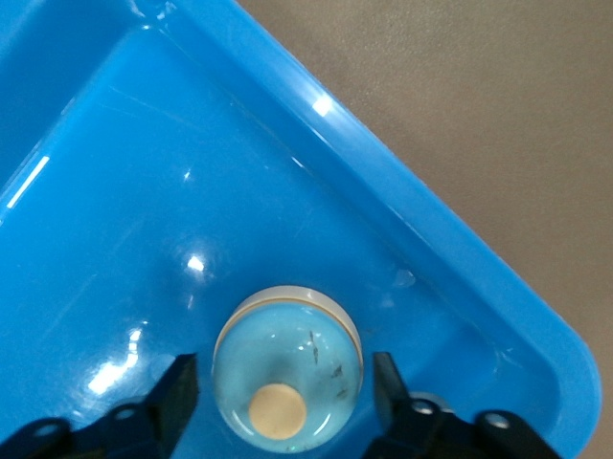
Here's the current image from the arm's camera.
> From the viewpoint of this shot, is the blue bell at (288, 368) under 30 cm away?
yes
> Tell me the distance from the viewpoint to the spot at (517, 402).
15.1 cm
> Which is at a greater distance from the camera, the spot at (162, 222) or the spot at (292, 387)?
the spot at (162, 222)
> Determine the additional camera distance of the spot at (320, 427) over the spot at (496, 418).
3.6 cm
